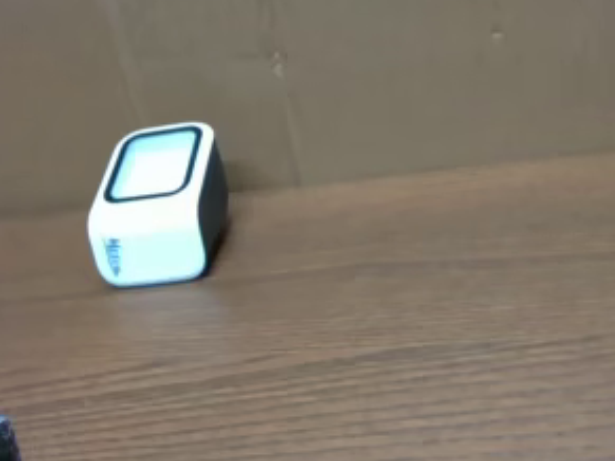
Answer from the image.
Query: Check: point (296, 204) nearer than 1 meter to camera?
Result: Yep.
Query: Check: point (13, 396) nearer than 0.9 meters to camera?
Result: Yep.
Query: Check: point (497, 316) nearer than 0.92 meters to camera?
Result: Yep.
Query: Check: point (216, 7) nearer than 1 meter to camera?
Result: Yep.
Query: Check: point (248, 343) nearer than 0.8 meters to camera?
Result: Yep.
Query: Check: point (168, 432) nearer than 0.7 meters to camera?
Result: Yep.
